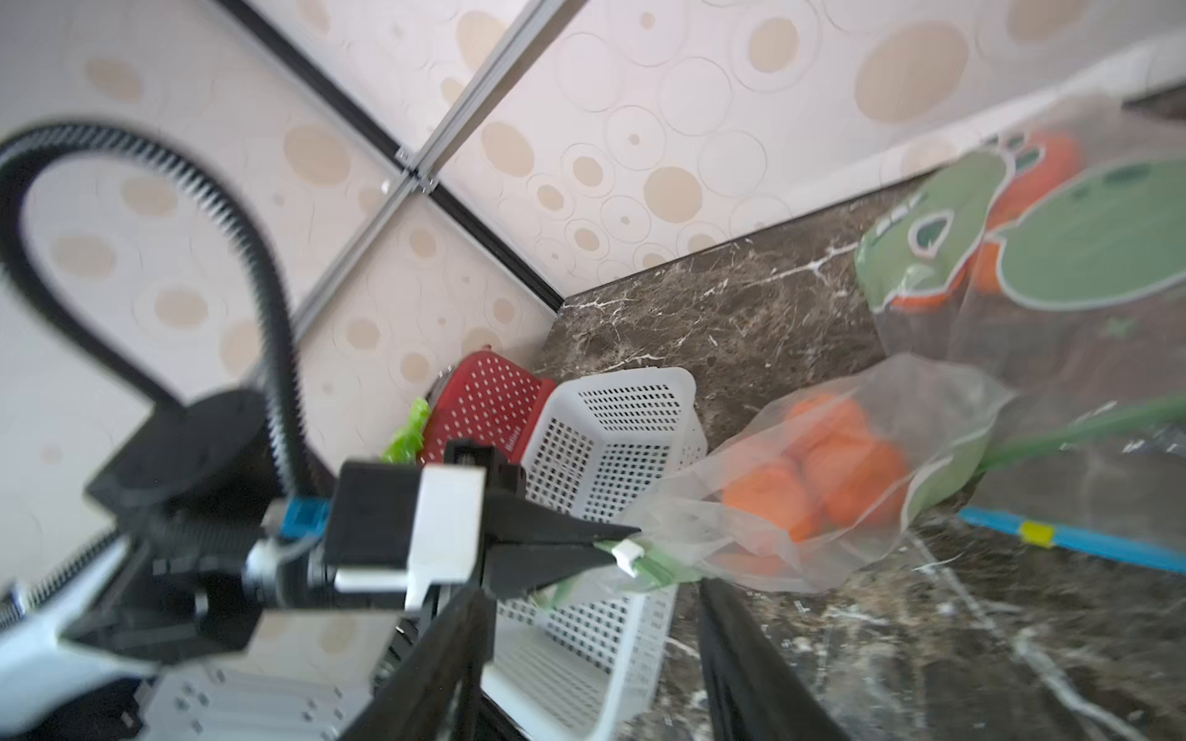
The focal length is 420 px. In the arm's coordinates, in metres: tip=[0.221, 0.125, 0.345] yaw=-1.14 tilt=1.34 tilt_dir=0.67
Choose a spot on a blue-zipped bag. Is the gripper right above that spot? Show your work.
Blue-zipped bag: at (1059, 535)
Going straight down, the gripper lands at: (960, 738)
Offset right in the picture ≈ 0.104 m
Offset up in the picture ≈ 0.080 m
Picture right, in the arm's axes = (cos(yaw), sin(yaw)) = (cos(-1.14), sin(-1.14)) = (0.418, -0.909)
Picture up, in the arm's axes = (-sin(yaw), cos(yaw)) = (0.909, 0.418)
Move = offset right * picture right + offset up * picture up = 0.104 * (0.418, -0.909) + 0.080 * (0.909, 0.418) = (0.116, -0.061) m
Goal = tip + move = (0.221, 0.125) + (0.116, -0.061) = (0.337, 0.064) m
Length of the move = sqrt(0.116^2 + (-0.061)^2) = 0.131 m
Lined up (within 0.02 m)? 0.131 >= 0.02, so no
